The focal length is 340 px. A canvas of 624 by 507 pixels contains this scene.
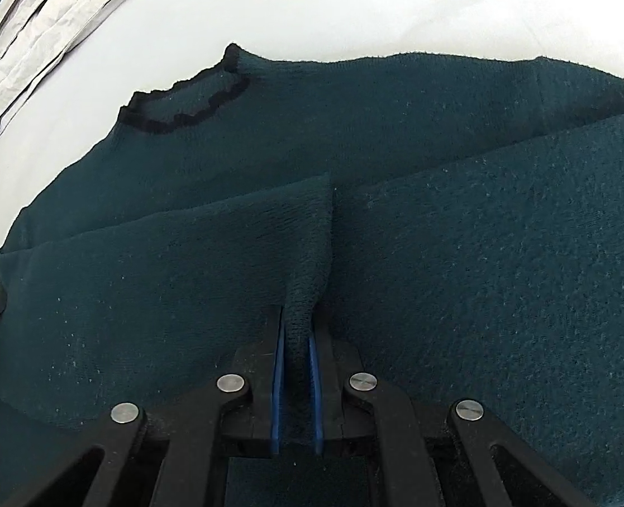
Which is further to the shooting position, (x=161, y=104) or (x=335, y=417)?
(x=161, y=104)

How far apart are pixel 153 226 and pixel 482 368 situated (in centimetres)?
15.6

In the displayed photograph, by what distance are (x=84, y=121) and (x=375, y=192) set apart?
29.9 centimetres

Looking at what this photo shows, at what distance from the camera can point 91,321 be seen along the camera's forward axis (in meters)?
0.159

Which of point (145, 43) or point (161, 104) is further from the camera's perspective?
point (145, 43)

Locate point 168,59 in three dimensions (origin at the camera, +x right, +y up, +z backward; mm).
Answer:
(-117, 158, -235)

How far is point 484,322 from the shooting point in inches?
4.09

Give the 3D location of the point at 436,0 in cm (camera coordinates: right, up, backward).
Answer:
(7.6, 14.6, -15.3)

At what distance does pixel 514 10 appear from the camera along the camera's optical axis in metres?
0.131

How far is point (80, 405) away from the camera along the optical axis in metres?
0.153

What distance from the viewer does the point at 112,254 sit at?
0.542ft

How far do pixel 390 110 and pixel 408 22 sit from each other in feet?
0.232

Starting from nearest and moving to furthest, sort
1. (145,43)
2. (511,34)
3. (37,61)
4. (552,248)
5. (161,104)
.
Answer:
(552,248)
(511,34)
(161,104)
(145,43)
(37,61)

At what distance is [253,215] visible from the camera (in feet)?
0.463

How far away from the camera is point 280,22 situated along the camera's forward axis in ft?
0.643

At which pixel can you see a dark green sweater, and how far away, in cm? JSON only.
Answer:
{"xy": [472, 257], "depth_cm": 11.1}

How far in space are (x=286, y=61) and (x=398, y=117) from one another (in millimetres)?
76

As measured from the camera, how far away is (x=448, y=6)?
148 mm
